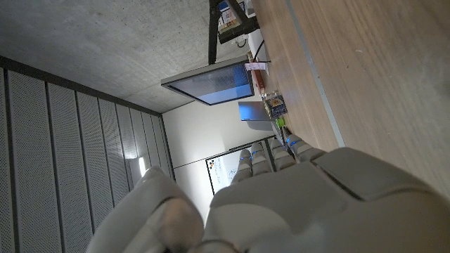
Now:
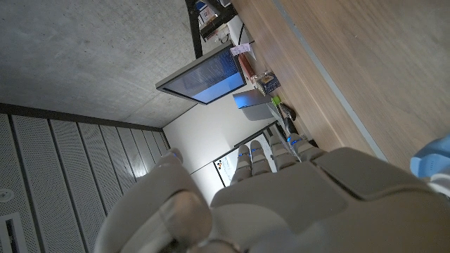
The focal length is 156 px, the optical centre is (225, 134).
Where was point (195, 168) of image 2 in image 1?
[187, 161]
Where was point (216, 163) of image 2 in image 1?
[208, 162]
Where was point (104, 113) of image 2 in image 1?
[105, 87]
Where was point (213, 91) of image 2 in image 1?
[219, 95]
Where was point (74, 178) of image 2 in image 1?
[62, 148]
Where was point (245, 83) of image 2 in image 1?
[252, 94]
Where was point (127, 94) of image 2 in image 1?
[132, 74]
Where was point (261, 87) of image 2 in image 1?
[268, 109]
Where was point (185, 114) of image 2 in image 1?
[188, 106]
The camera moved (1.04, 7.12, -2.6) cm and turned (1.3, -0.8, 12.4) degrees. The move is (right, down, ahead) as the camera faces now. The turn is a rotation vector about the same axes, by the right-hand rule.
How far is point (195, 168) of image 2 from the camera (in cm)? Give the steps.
Same point in image 1: (187, 161)
Lens distortion: small
With the camera's turn undone = (187, 161) rotated by (-1.3, 0.8, -12.4) degrees = (196, 172)
Shift in y = 172 − 168 = 4 px, too small to triangulate
Estimated depth ≈ 254.9 cm
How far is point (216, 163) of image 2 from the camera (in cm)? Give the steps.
Same point in image 1: (208, 162)
Lens distortion: small
With the camera's turn undone = (208, 162) rotated by (-1.3, 0.8, -12.4) degrees = (217, 168)
Shift in y = 168 − 163 = 5 px, too small to triangulate
Estimated depth ≈ 226.4 cm
